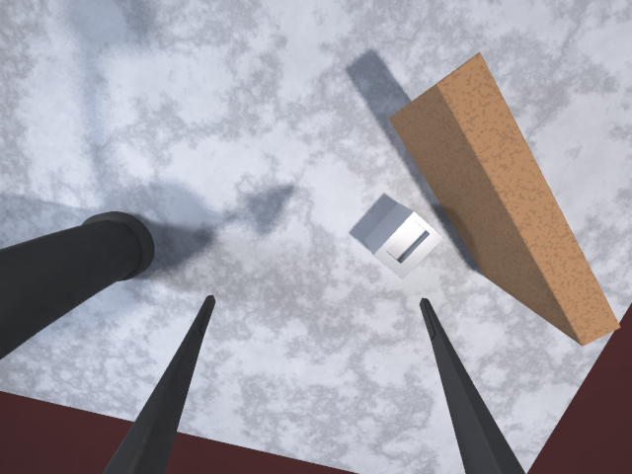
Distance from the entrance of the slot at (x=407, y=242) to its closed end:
9 mm
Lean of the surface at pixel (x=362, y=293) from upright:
90°
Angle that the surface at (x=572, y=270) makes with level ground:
0°
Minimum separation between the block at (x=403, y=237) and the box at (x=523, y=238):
30 mm
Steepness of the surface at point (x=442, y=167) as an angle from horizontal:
90°
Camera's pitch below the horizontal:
75°
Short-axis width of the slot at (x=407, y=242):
22 mm
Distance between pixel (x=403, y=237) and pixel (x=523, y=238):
112 mm
